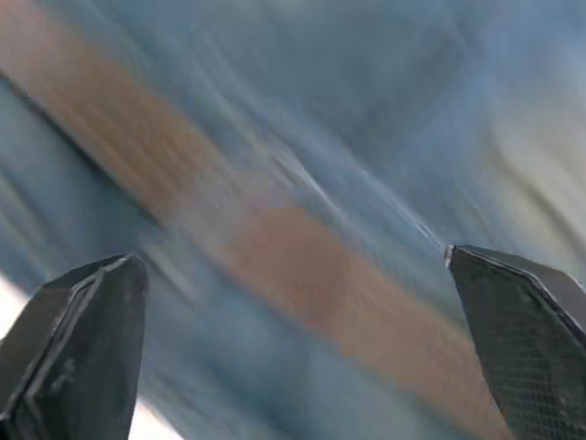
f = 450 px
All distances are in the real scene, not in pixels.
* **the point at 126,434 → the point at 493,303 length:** 7.1 centimetres
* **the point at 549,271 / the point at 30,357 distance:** 7.9 centimetres
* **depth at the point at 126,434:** 7.9 centimetres
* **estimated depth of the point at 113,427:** 7.2 centimetres
